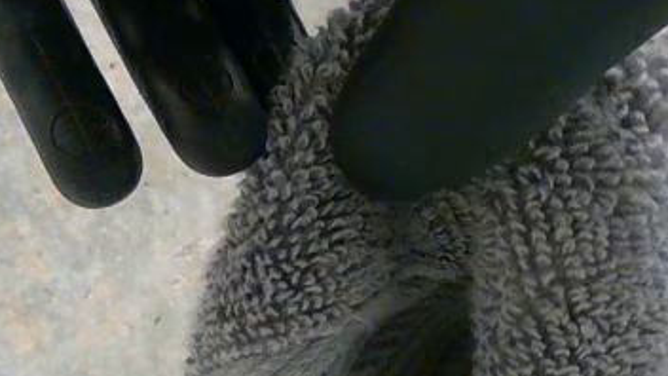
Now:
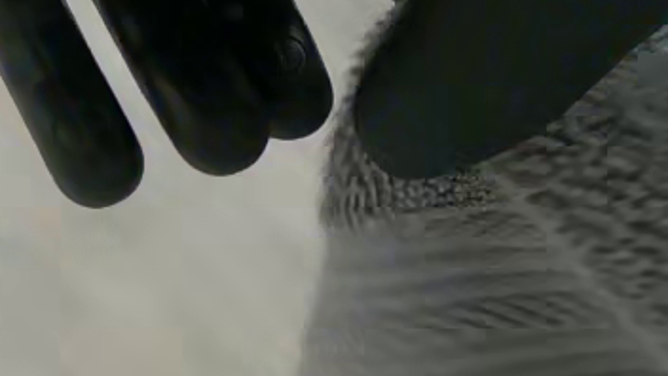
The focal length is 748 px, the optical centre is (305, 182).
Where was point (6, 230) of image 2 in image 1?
out of view
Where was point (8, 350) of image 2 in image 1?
out of view
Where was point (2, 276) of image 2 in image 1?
out of view
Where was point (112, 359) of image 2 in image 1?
out of view
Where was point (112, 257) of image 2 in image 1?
out of view
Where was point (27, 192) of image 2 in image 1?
out of view
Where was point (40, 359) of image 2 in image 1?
out of view
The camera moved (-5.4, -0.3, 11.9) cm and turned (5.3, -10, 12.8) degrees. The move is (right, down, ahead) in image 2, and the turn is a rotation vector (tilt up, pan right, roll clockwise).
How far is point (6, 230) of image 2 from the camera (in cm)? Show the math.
Match in image 1: out of view, so can't triangulate
Estimated depth ≈ 53.5 cm
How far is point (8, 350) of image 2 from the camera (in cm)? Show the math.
Match in image 1: out of view, so can't triangulate
Estimated depth ≈ 52.4 cm
